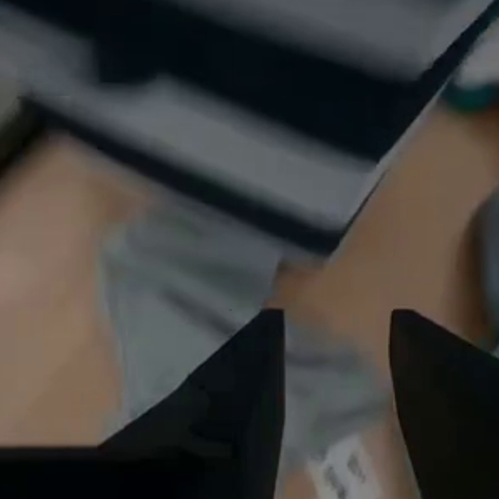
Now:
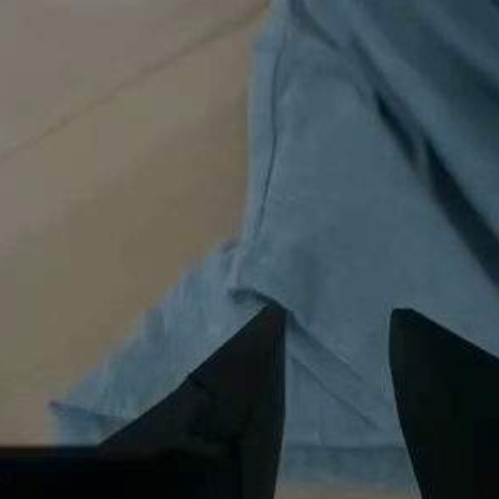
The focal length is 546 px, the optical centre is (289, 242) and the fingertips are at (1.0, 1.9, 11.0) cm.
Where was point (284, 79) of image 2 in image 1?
[114, 300]
